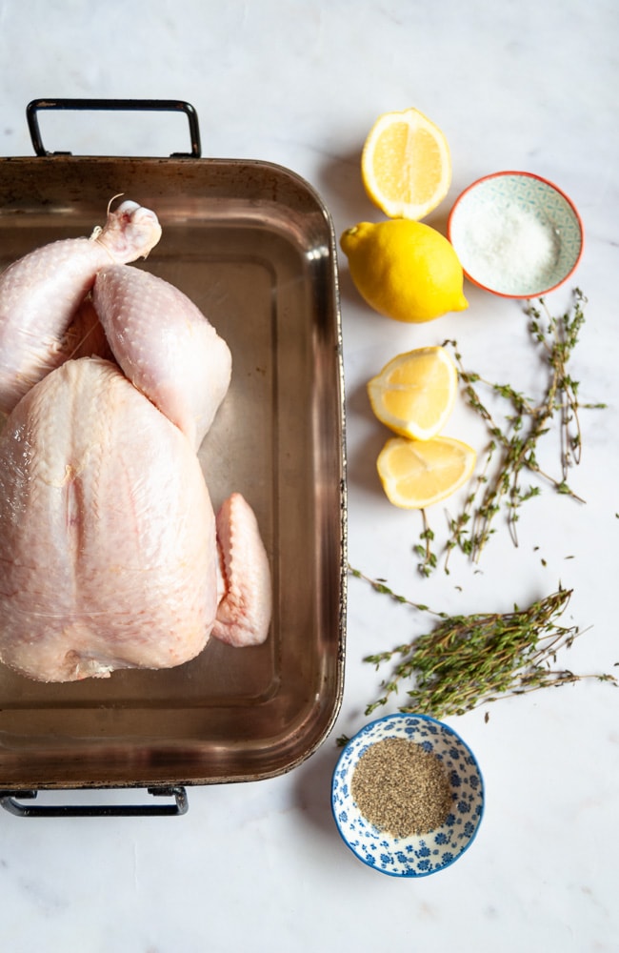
Operator: What distance separates the small bowl of ground pepper @ column 408, row 795 from the camera? Reply in plain English.
Robot: I'd estimate 75.8cm.
Operator: Any idea how wide the whole lemon @ column 405, row 269 is? Reply in plain English.
Robot: 5.9cm, roughly.
Operator: Compute the depth of the whole lemon @ column 405, row 269 in camera coordinates. Reply in plain English.
Robot: 75.0cm.
